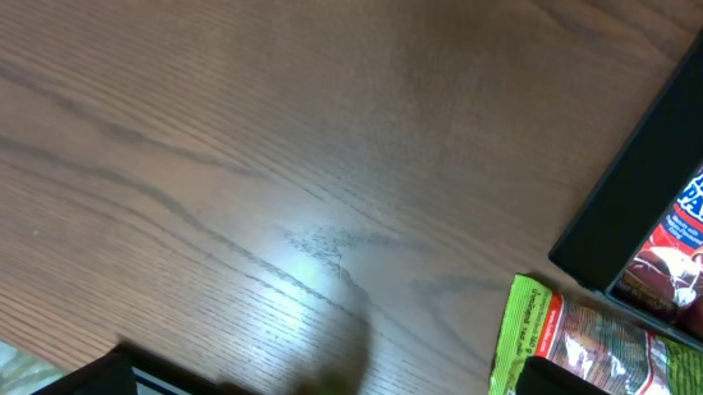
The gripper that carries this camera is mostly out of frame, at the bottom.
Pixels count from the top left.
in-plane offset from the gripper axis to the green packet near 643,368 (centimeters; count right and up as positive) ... +23.0, -14.5
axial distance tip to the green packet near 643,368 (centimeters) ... 14.9
